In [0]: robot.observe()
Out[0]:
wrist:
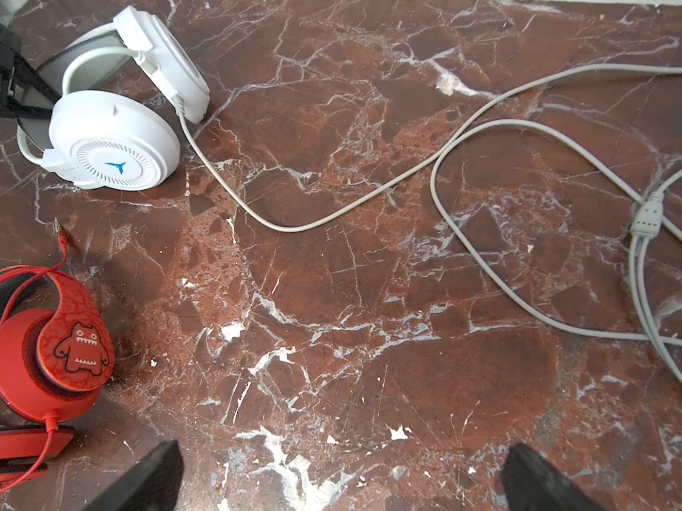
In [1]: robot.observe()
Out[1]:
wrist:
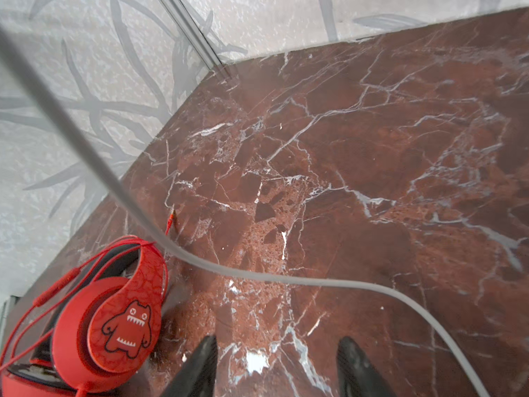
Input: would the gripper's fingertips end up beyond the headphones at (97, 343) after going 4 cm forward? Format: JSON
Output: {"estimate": false}
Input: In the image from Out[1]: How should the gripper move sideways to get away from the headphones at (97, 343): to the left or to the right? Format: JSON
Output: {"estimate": "right"}
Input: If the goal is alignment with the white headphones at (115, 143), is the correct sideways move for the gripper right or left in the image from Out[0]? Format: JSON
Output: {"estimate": "left"}
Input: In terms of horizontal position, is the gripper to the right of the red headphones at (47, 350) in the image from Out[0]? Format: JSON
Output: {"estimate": true}
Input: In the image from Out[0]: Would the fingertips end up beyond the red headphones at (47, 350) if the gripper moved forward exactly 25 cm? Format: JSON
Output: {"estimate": true}
